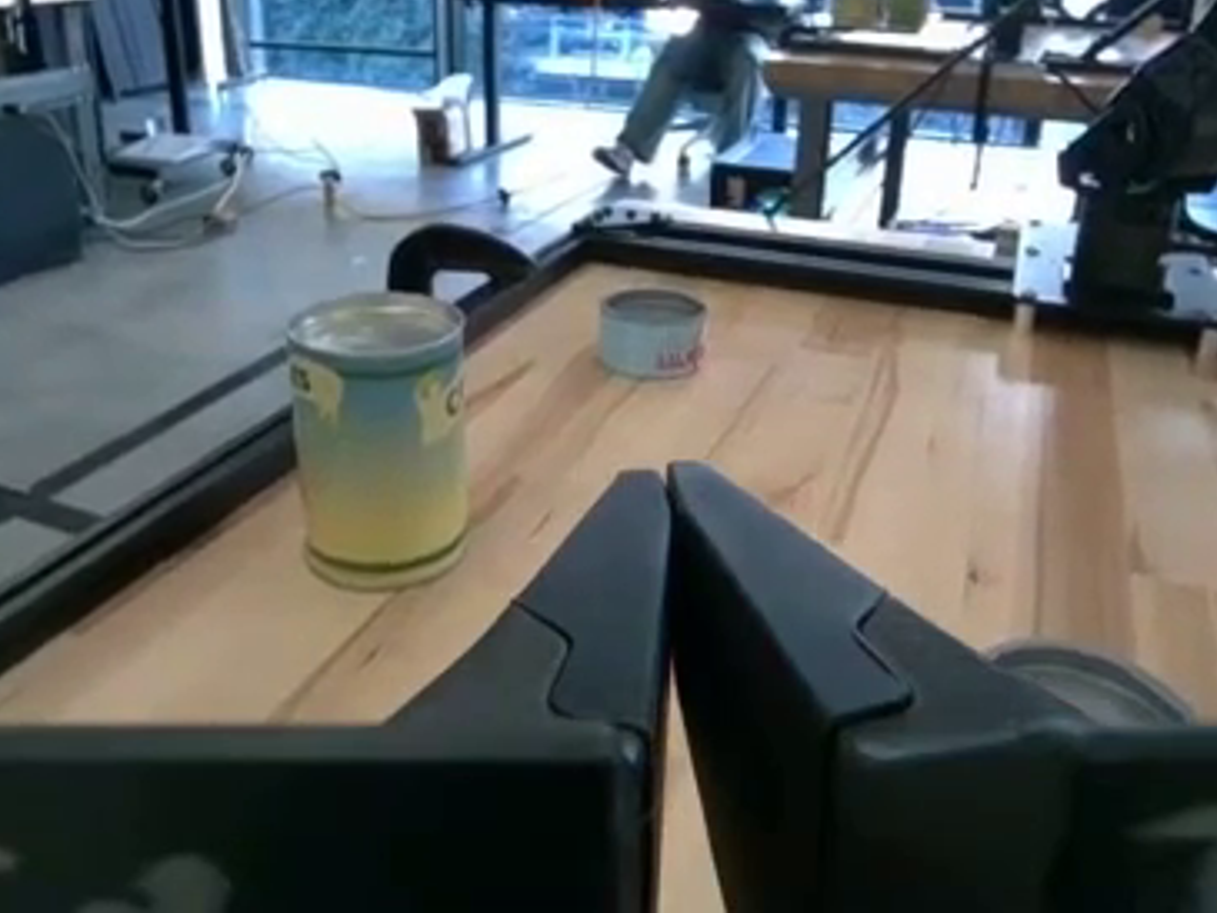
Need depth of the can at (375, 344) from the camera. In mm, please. 395 millimeters.
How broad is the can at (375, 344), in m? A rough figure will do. 0.06 meters.
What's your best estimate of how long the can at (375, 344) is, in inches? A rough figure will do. 5 inches.
